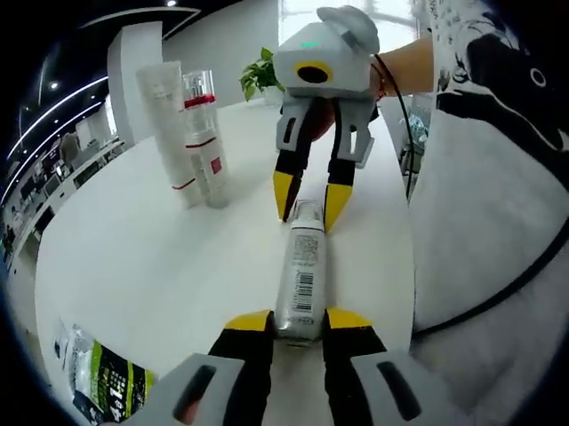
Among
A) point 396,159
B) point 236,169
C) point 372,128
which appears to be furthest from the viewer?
point 372,128

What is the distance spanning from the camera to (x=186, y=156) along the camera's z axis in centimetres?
18.2

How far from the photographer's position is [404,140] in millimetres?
1435

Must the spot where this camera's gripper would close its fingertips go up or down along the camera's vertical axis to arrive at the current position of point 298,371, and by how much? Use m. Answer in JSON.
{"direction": "down", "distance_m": 0.042}

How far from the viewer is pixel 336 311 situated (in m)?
0.10

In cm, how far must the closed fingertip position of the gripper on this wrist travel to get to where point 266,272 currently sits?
3.3

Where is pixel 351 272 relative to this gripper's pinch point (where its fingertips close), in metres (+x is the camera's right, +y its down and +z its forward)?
(0.051, -0.011, 0.022)

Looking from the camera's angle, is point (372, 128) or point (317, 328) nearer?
point (317, 328)

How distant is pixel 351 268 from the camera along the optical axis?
14.9 cm

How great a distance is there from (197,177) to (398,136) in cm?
204.5

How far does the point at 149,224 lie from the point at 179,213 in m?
0.05

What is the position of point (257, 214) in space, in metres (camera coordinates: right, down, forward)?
(-0.039, -0.011, 0.204)

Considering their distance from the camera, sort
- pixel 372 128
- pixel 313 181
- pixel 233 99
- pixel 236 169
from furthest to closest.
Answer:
pixel 233 99
pixel 372 128
pixel 236 169
pixel 313 181

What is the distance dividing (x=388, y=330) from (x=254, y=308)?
9.9 cm

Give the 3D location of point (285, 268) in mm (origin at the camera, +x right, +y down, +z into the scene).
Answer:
(-5, 30, 124)

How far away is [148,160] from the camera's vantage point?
1.335ft

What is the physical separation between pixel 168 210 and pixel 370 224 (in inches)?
10.04

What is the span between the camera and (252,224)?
0.19 m

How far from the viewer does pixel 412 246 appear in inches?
6.39

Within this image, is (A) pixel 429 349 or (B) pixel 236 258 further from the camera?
(B) pixel 236 258

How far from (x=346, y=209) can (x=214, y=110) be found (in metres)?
0.21

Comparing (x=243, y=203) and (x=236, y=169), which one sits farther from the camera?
(x=236, y=169)

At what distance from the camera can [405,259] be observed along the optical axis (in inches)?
5.96

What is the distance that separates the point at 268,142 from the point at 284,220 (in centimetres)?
26.9

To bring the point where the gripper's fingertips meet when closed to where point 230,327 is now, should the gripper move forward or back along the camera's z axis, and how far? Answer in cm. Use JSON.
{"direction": "back", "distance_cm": 4.5}

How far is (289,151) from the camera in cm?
16.7

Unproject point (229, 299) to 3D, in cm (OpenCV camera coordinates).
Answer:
(-4.9, 5.8, 13.1)
